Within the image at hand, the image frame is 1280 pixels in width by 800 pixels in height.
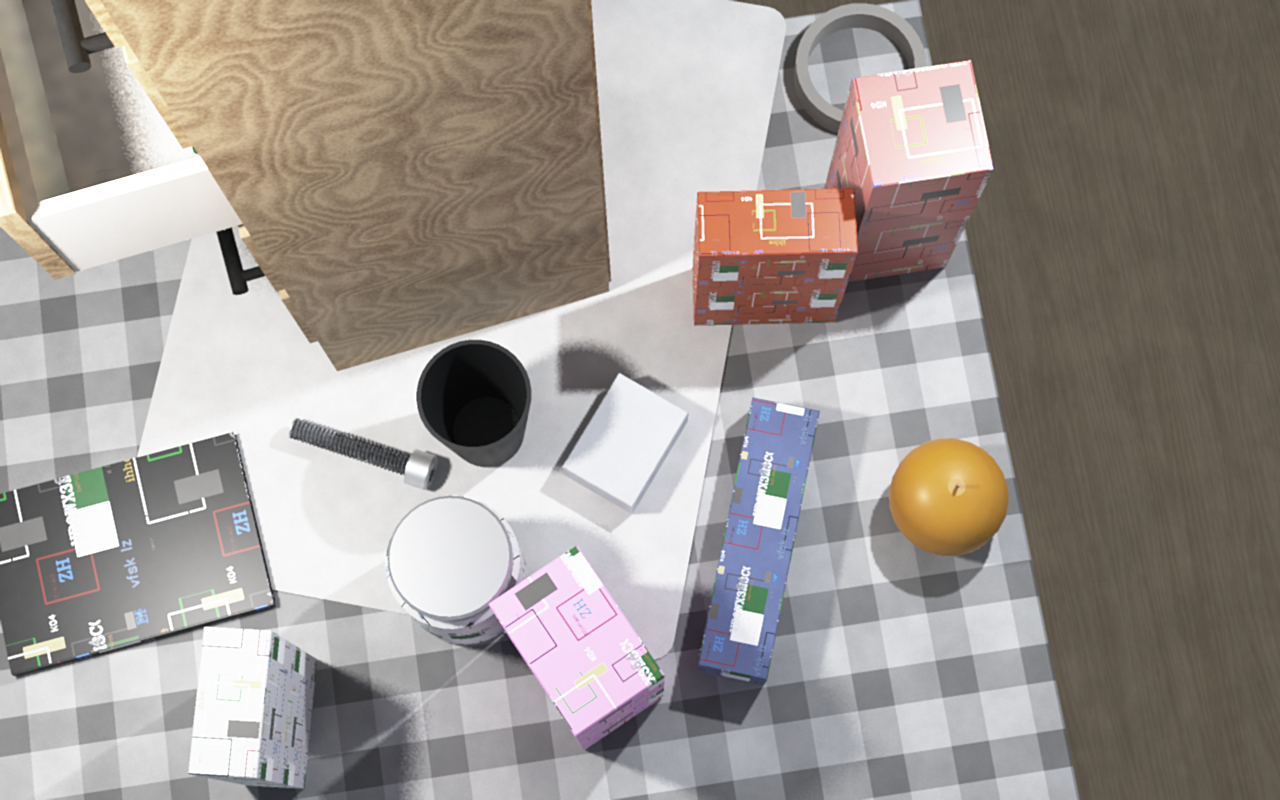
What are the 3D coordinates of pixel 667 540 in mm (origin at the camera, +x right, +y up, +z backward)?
(19, -96, -1361)

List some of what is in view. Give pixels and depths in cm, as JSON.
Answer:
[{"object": "cup", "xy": [475, 401], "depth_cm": 138.0}]

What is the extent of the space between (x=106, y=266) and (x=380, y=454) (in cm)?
24.6

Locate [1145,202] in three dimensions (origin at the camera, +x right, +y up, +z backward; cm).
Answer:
(58.6, 22.9, -231.1)

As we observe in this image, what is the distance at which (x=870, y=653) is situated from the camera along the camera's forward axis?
1.344 metres

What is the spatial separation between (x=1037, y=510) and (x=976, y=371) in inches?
34.62

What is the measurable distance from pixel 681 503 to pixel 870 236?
225mm

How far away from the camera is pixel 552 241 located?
125.6 cm

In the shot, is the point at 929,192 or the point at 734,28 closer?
the point at 929,192

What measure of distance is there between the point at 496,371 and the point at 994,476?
33.5 centimetres

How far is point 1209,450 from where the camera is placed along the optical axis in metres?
2.244

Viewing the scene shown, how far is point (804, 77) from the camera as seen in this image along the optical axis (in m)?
1.413

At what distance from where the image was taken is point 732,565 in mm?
1316

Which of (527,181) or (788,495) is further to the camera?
(788,495)

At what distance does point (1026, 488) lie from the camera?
2.236 metres

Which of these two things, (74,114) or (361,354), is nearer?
(74,114)

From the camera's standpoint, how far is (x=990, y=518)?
1.302m

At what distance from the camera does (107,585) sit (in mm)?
1345
